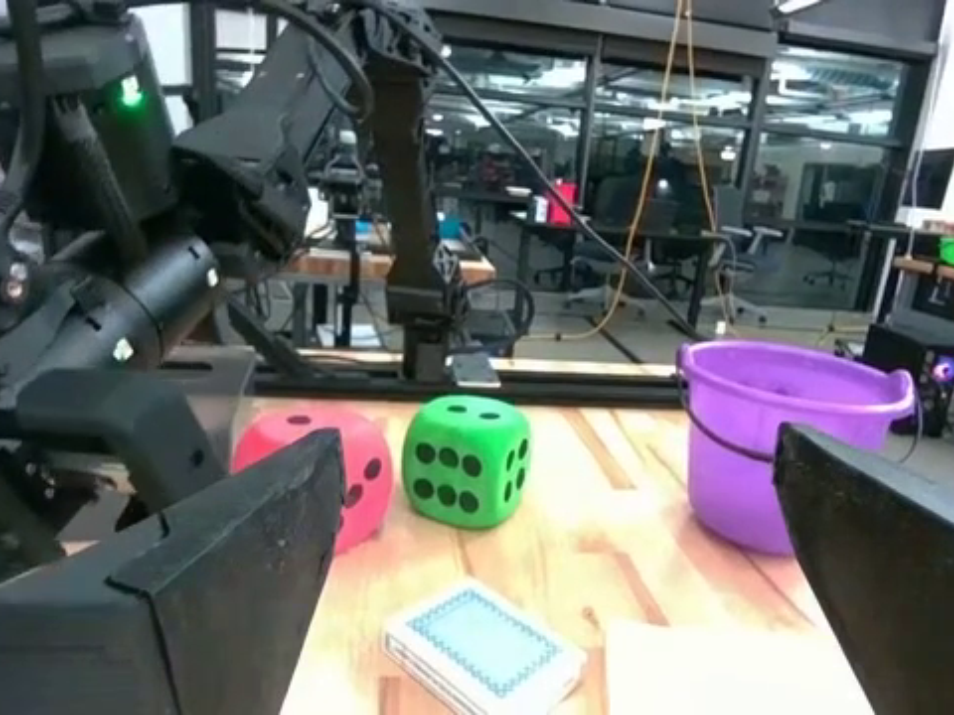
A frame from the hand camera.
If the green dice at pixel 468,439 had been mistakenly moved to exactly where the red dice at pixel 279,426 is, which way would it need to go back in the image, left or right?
Right.
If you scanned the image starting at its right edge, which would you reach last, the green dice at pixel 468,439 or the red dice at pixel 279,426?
The red dice.
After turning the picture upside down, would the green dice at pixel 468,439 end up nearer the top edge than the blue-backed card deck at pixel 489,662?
No.
